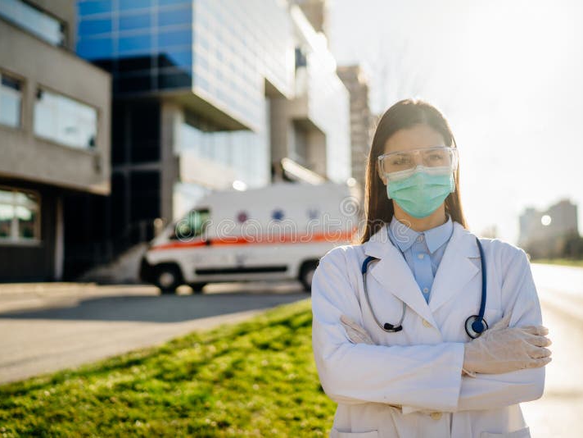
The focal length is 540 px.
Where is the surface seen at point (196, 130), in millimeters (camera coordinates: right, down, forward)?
(-5216, -4862, 29886)

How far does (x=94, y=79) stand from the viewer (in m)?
22.3

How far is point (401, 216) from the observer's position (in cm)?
216

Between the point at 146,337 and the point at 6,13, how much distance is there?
16.5m

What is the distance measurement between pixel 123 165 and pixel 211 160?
5.16 metres

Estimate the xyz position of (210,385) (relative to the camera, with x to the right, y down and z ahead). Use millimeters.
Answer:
(-701, 1443, 4752)

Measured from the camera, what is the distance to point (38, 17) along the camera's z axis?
20.9 metres

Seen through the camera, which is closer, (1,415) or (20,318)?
(1,415)

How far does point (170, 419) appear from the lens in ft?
12.6

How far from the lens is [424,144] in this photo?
2.09 m

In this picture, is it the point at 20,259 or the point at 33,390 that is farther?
the point at 20,259

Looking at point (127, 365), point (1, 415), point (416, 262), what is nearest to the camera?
point (416, 262)

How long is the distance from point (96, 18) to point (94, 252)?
38.7ft

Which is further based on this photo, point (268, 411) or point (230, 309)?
point (230, 309)

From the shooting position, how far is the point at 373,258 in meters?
1.98

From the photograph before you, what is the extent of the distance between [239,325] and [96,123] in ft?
55.4

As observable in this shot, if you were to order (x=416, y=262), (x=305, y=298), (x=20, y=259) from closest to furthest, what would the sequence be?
(x=416, y=262)
(x=305, y=298)
(x=20, y=259)

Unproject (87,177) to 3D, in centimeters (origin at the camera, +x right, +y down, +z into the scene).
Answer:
(-796, -161, 2134)

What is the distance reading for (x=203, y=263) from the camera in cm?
1510

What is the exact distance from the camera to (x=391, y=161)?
2.15 m

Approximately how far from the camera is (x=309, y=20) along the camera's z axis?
78.5 metres

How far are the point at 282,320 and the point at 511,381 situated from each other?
7.01 metres

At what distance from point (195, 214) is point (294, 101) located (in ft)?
98.8
